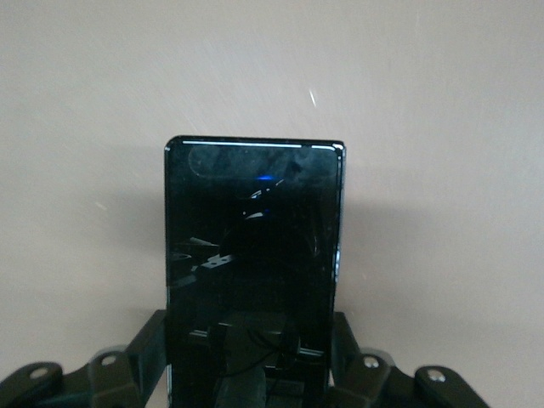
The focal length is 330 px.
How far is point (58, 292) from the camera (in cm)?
17.4
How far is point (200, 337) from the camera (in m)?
0.138
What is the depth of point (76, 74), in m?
0.162
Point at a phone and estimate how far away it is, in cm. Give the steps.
Position in the image: (253, 204)
Endpoints: (167, 271), (337, 271)
Size in the image = 337 - 167 = 170 px
Actual size ≈ 7.0 cm
Depth = focal length * actual size / size in the image = 330 * 7.0 / 170 = 13.6 cm
